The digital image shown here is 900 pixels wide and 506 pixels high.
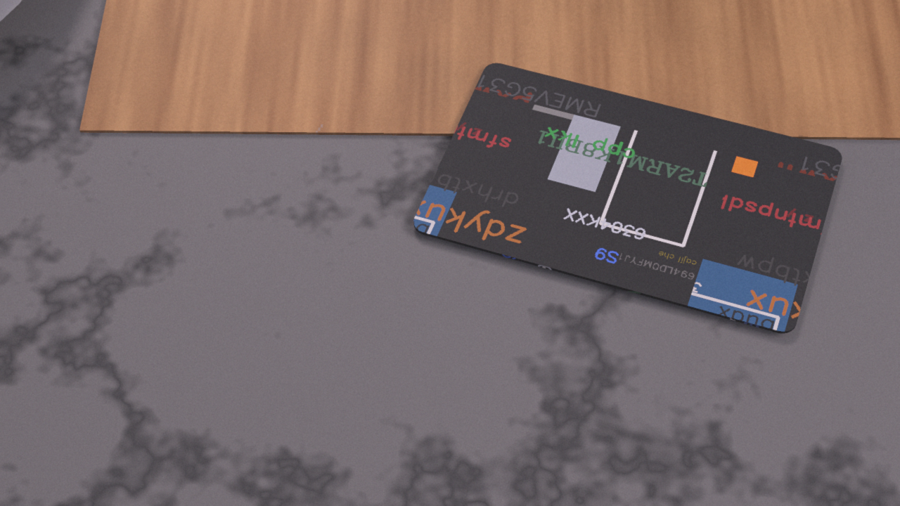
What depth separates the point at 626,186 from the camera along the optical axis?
368 mm

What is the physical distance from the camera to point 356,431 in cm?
33.2

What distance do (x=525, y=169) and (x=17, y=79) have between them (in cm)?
12.4

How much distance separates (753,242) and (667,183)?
0.079 ft

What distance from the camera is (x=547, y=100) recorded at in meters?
0.384

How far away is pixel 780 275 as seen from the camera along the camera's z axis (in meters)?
0.352

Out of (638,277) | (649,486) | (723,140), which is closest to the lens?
(649,486)

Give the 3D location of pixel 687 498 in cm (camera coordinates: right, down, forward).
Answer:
(4.7, 4.8, 32.2)

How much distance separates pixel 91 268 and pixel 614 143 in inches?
4.76

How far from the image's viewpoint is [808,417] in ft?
1.093

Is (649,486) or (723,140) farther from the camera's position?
(723,140)

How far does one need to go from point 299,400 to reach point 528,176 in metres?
0.076

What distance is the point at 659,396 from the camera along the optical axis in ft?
1.104

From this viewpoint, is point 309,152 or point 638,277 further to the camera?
point 309,152

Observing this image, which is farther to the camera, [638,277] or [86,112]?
[86,112]

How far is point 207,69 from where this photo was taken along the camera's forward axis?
0.392 meters

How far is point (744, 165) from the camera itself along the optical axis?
1.218 ft

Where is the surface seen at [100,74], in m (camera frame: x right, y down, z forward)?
(-0.084, -0.043, 0.391)

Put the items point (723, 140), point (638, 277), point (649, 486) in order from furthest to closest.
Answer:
point (723, 140) → point (638, 277) → point (649, 486)

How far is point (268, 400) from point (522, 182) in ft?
0.256

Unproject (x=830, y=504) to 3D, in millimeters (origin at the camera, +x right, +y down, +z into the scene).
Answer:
(75, 49, 321)

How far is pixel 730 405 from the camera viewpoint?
33.5cm
